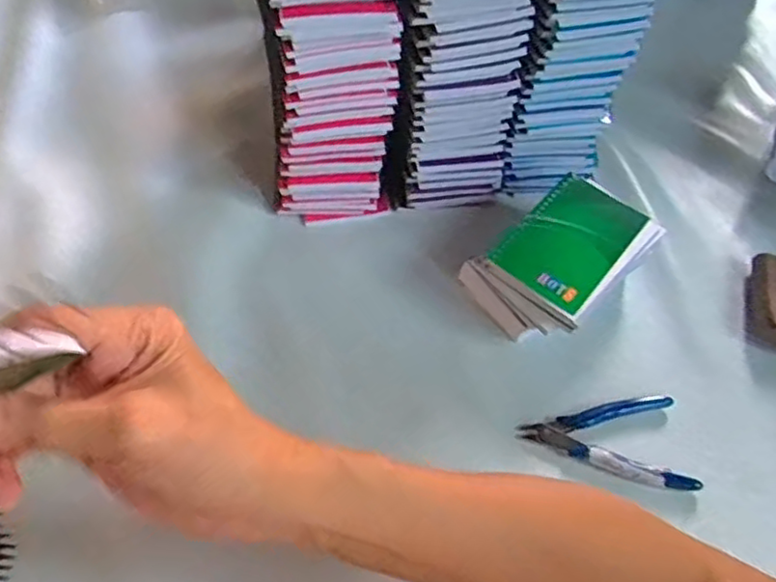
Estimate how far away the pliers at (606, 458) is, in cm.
49.2
